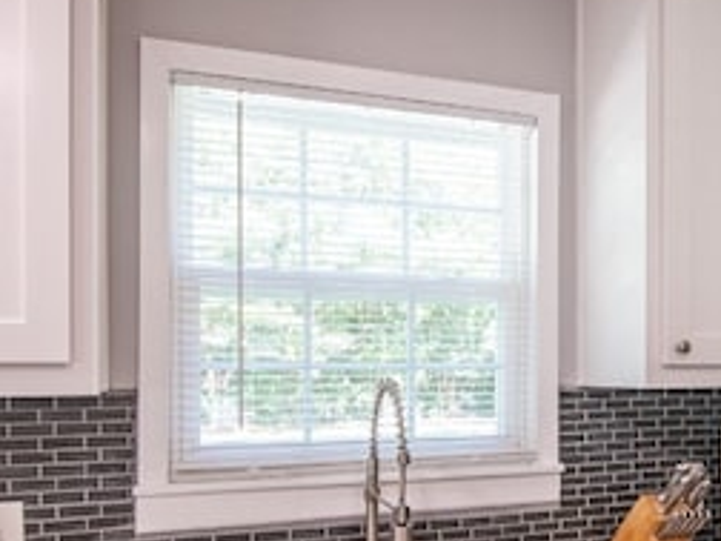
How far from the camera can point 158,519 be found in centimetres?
177

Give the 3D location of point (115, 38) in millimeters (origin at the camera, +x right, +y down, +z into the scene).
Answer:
(-474, -453, 1915)

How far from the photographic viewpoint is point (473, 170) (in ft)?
6.85

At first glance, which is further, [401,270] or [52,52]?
[401,270]

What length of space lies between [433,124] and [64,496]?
3.71 ft

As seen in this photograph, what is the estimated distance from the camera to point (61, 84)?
1517 millimetres

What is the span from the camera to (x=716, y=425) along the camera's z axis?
213cm

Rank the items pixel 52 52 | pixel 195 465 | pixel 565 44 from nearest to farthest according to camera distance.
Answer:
pixel 52 52 → pixel 195 465 → pixel 565 44

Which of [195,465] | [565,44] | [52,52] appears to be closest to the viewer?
[52,52]

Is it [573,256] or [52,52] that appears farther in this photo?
[573,256]

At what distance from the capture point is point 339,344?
1952 millimetres

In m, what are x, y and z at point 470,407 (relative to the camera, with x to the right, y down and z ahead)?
(0.27, 0.33, 2.03)

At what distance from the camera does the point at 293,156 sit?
6.49 feet

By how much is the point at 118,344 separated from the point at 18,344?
0.38 m

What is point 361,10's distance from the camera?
80.9 inches

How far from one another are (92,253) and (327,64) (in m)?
0.74

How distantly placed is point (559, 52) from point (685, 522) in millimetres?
1184

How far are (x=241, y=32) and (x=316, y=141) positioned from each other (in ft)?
0.88

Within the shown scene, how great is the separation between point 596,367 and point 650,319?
233mm

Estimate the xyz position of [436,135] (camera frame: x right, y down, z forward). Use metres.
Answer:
(0.19, -0.31, 2.07)

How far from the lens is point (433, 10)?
2101mm

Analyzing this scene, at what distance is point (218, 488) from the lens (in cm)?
181

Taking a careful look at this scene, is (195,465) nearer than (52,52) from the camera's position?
No
